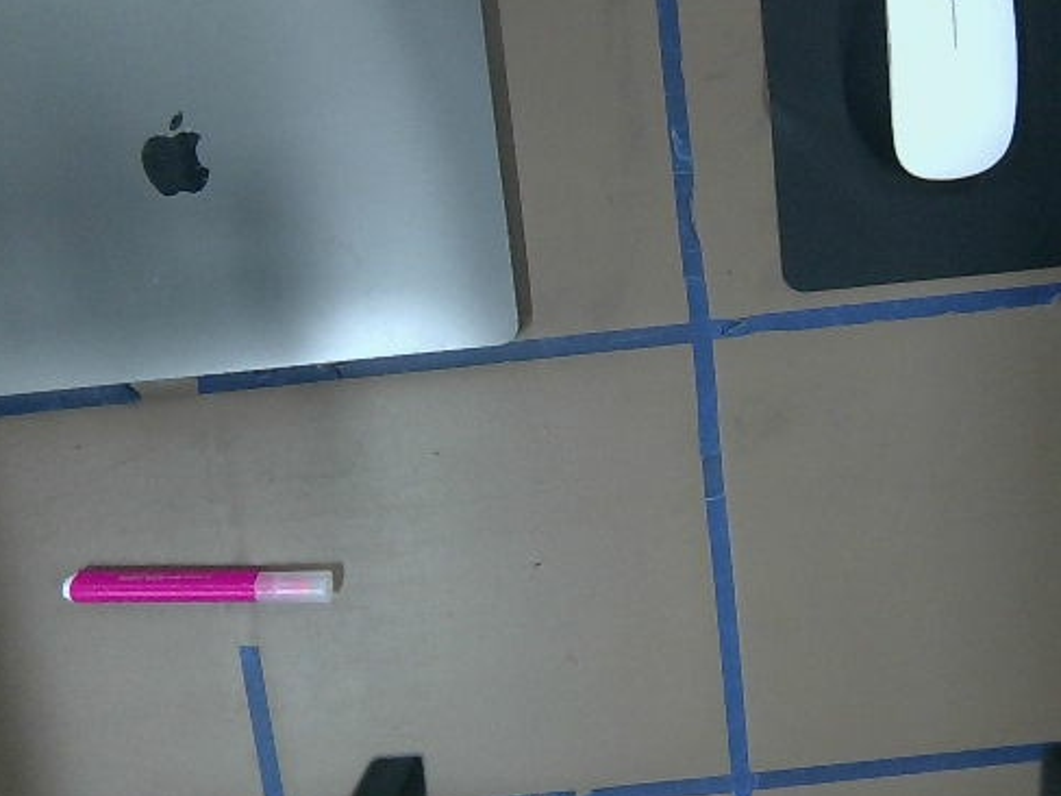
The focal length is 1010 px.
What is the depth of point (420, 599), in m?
0.516
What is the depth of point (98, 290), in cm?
48.2
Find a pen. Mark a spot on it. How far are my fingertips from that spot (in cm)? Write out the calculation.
Where the fingertips would meet: at (729, 780), depth ~ 16.0 cm
Pen: at (203, 588), depth ~ 50.5 cm
Forward = object depth - fingertip depth = 50.5 - 16.0 = 34.5 cm
Right of the fingertips ~ -24.1 cm
Down from the fingertips ~ 3.4 cm
Distance = sqrt(forward**2 + right**2 + down**2) = sqrt(34.5**2 + (-24.1)**2 + 3.4**2) = 42.2 cm
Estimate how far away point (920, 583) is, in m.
0.518
